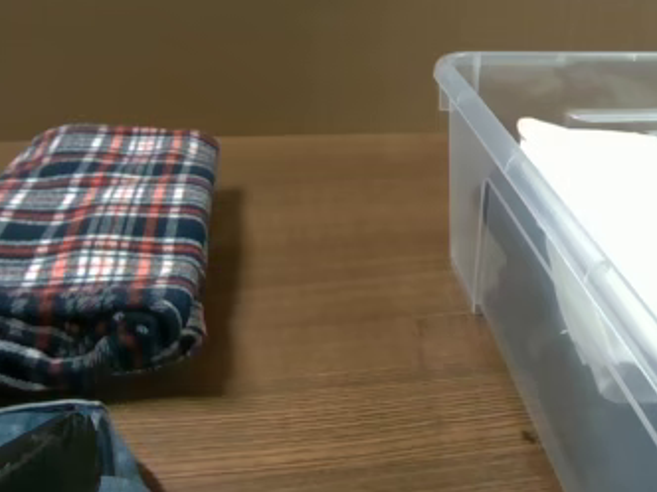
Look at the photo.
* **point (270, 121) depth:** 609 millimetres
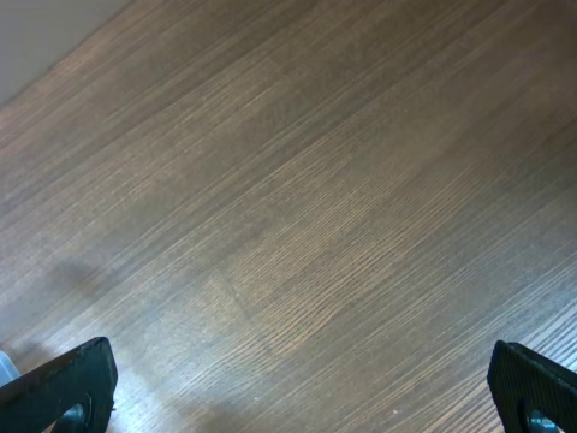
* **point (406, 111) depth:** 366 millimetres
